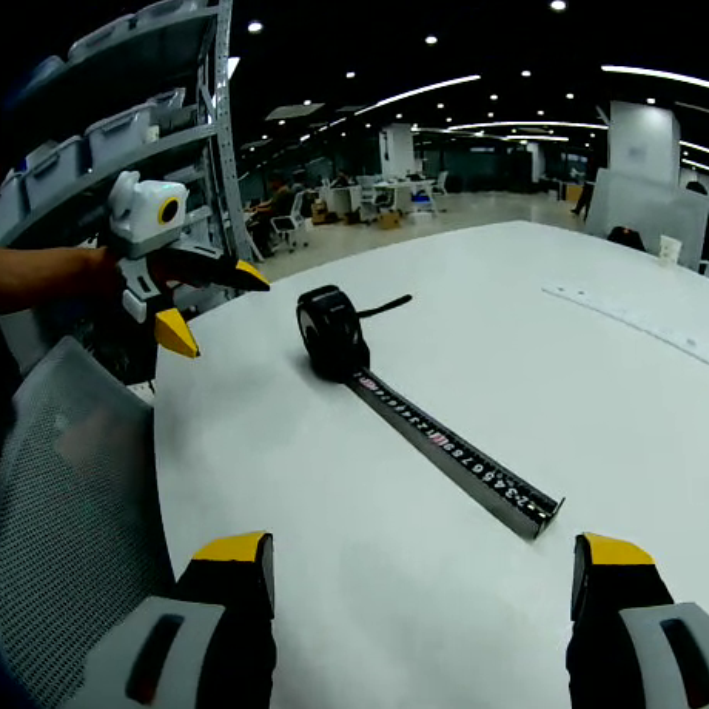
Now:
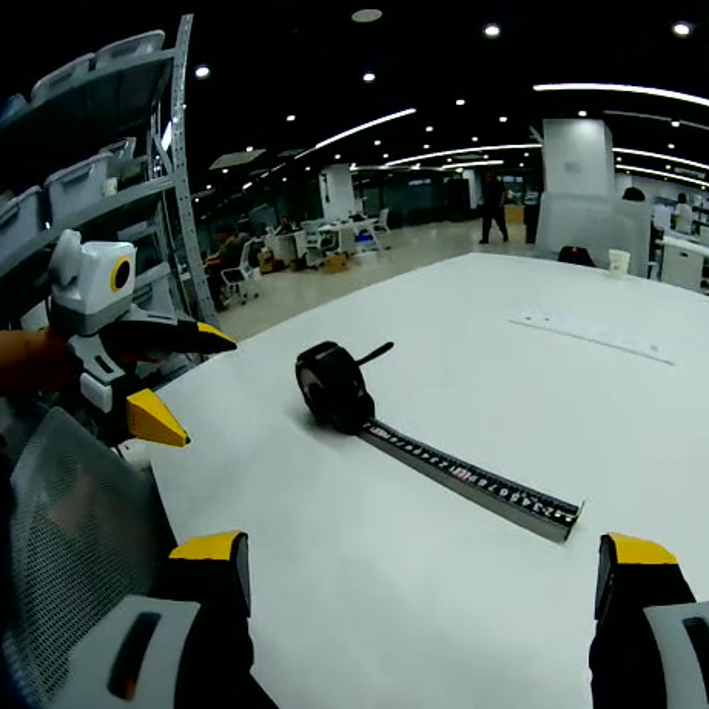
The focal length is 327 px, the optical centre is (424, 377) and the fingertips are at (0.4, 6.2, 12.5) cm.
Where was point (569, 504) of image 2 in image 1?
[548, 497]
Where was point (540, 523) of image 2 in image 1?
[510, 512]
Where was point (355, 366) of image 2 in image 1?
[355, 313]
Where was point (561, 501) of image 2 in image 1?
[540, 492]
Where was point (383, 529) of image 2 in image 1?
[343, 484]
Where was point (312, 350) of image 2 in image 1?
[312, 292]
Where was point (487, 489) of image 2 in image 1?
[461, 461]
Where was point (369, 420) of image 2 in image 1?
[361, 369]
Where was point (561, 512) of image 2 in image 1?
[536, 505]
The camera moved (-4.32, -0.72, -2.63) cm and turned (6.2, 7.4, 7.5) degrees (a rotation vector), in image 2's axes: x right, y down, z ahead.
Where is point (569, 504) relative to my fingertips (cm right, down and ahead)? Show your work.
Same point in image 1: (548, 497)
Lens distortion: too large to triangulate
Depth ≈ 21.6 cm
Right of the camera ≈ 10.9 cm
Down from the camera ≈ 9.5 cm
Offset = (right, down, depth) − fingertips = (10.9, 9.5, 21.6) − (0.4, 6.2, 12.5) = (10.5, 3.3, 9.1) cm
Between the fingers? no
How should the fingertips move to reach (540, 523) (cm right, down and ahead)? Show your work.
Same point in image 1: (510, 512)
Lens distortion: too large to triangulate
Depth ≈ 21.3 cm
Right of the camera ≈ 8.5 cm
Down from the camera ≈ 10.7 cm
Offset = (right, down, depth) − fingertips = (8.5, 10.7, 21.3) − (0.4, 6.2, 12.5) = (8.1, 4.5, 8.8) cm
Between the fingers? no
